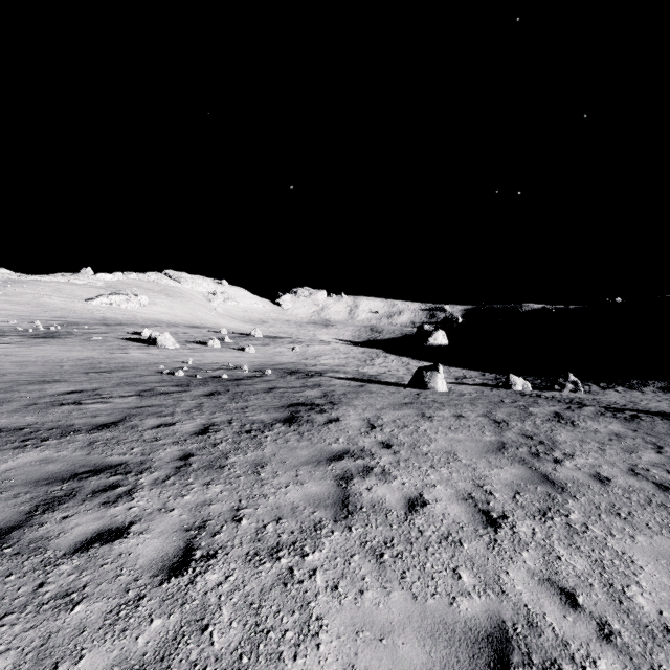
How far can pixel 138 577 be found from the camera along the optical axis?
3322mm

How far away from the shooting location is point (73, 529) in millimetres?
3963

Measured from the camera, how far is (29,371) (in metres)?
13.7

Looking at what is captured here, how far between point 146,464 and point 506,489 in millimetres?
6261

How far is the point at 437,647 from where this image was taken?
2875 mm

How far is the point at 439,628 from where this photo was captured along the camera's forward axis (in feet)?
10.0

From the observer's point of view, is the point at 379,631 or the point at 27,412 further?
the point at 27,412

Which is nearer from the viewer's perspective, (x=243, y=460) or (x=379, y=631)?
(x=379, y=631)

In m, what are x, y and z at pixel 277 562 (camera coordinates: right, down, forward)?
(-0.63, 2.50, 3.68)

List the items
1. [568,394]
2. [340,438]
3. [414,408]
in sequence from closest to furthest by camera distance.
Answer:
[340,438], [414,408], [568,394]

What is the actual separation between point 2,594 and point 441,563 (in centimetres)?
433

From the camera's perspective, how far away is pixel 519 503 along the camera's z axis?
214 inches

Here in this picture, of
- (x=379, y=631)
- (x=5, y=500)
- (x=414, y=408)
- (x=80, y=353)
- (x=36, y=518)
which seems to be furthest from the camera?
(x=80, y=353)

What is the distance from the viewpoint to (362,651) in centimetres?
278

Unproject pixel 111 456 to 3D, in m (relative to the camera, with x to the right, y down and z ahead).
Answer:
(-3.96, 2.16, 5.94)

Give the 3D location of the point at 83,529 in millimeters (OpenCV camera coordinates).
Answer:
(-2987, 2304, 3975)

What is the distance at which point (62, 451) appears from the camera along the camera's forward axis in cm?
600

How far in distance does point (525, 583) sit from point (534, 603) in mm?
265

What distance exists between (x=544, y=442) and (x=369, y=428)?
174 inches

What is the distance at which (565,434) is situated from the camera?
9141 mm

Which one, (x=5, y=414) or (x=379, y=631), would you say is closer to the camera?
(x=379, y=631)

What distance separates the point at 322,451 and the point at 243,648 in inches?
164

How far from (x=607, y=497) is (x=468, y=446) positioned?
2613 mm
